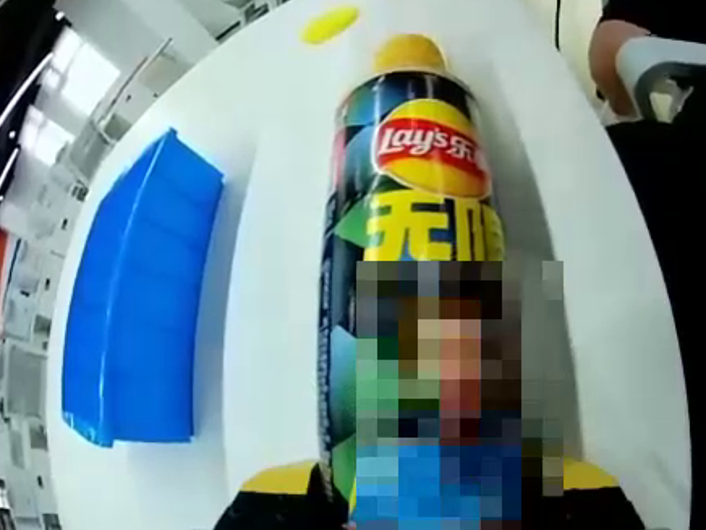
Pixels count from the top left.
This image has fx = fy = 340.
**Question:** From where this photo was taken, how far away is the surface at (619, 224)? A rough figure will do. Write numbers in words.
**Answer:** twelve centimetres

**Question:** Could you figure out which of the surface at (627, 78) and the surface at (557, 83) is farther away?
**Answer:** the surface at (627, 78)

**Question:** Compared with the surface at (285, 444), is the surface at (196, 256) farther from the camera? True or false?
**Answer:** true

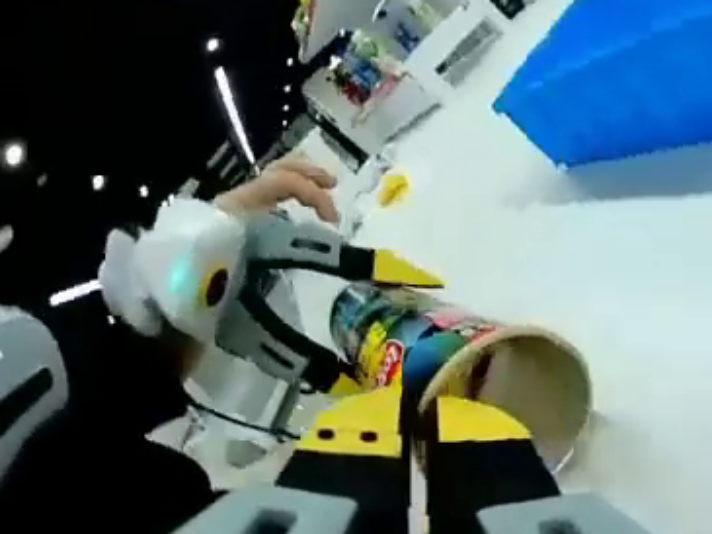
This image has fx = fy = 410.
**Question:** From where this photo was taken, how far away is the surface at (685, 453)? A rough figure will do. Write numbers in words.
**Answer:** nine centimetres

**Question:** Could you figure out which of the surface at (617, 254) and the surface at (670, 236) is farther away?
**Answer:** the surface at (617, 254)

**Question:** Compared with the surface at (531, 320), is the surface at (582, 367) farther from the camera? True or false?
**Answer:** false

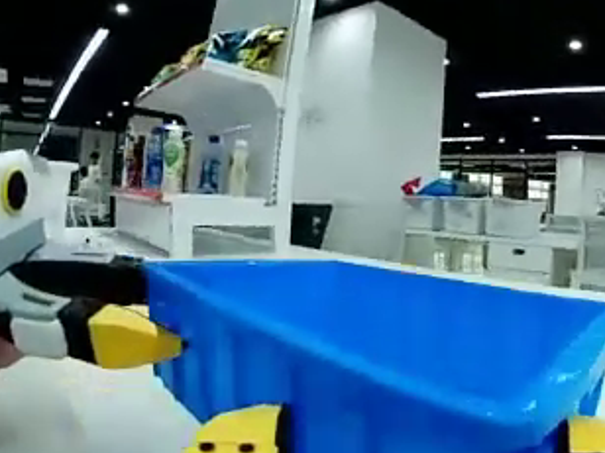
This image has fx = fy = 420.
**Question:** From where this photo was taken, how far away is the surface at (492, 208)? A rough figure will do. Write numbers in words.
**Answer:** two hundred thirty-nine centimetres

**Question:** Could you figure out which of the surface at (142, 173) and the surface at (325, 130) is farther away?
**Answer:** the surface at (325, 130)

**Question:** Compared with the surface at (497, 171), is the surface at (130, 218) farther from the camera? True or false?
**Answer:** false

